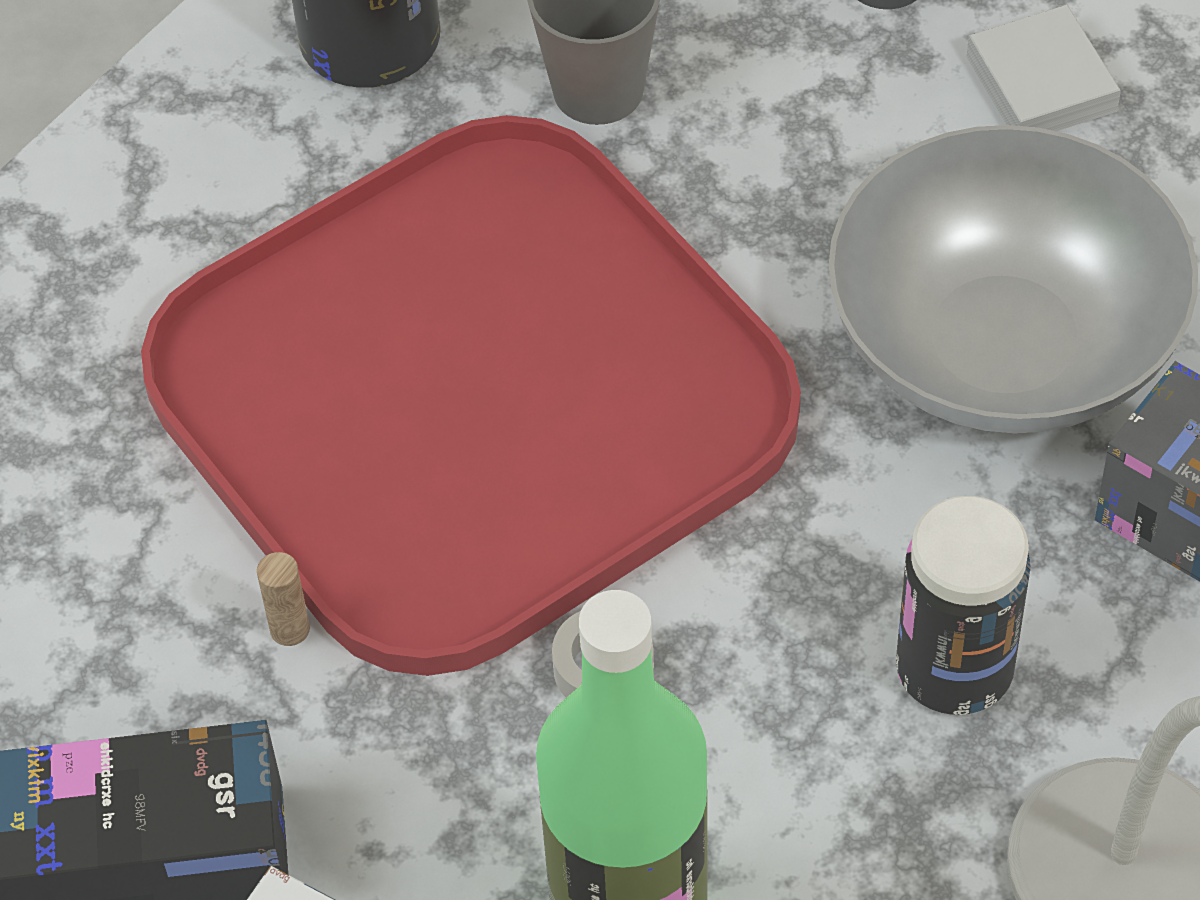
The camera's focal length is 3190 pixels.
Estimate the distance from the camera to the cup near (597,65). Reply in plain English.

In this image, the depth of the cup near (597,65) is roughly 180 centimeters.

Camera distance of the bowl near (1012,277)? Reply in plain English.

The estimated depth of the bowl near (1012,277) from the camera is 178 centimeters.

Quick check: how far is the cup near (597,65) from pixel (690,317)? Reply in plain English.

A straight line from the cup near (597,65) to pixel (690,317) would be 15 centimeters long.

